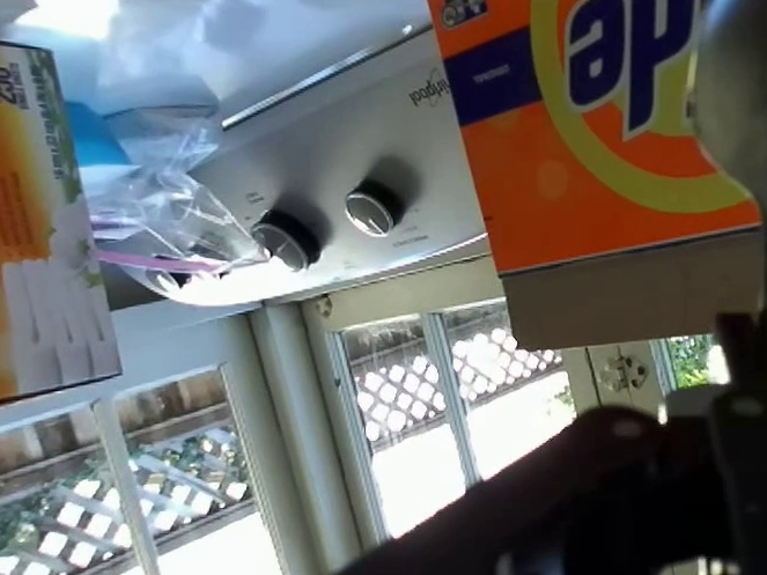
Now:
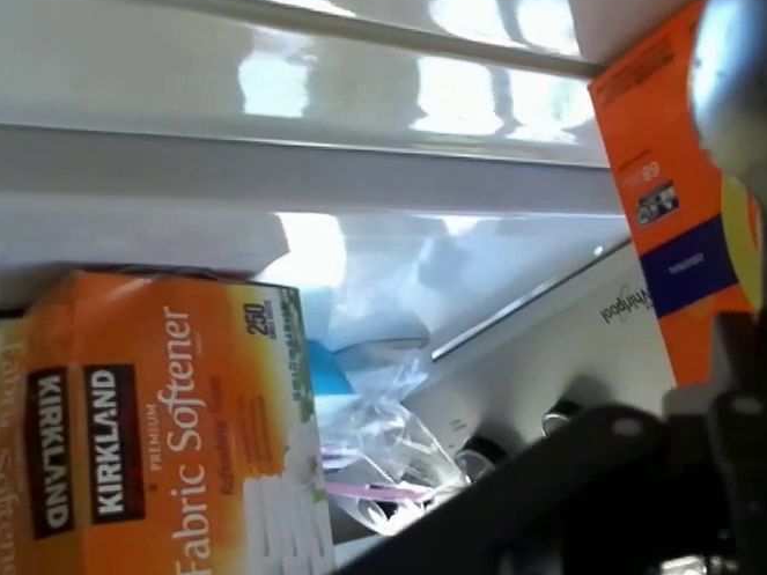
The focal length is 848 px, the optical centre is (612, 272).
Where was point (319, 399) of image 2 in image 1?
[88, 173]
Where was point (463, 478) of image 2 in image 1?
[262, 251]
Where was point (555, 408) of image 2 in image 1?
[361, 188]
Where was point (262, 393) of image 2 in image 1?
[15, 170]
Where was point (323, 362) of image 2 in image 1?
[90, 128]
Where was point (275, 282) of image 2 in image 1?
[22, 42]
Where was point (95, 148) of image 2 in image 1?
out of view
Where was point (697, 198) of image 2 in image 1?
[505, 5]
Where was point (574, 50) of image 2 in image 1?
out of view
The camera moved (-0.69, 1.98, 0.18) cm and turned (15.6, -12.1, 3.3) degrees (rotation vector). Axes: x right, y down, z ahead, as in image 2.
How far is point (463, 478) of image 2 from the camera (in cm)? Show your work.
In image 1: (262, 251)
Lens distortion: small
With the camera's turn undone = (262, 251) rotated by (-15.6, 12.1, -3.3) degrees = (456, 496)
Disparity in y = 496 - 478 = 18 px
Pixels from centre = 496 - 272 = 224 px
Depth = (focal length * move down - pixels from centre * move ahead) / disparity = (848 * 1.98 - 224 * 0.18) / 18 = (1679.04 - 40.32) / 18 = 1638.72 / 18 = 91.0 cm
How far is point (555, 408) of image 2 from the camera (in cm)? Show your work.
In image 1: (361, 188)
Lens distortion: small
With the camera's turn undone = (361, 188) rotated by (-15.6, 12.1, -3.3) degrees = (548, 429)
Disparity in y = 429 - 408 = 21 px
Pixels from centre = 429 - 272 = 157 px
Depth = (focal length * move down - pixels from centre * move ahead) / disparity = (848 * 1.98 - 157 * 0.18) / 21 = (1679.04 - 28.26) / 21 = 1650.78 / 21 = 78.6 cm
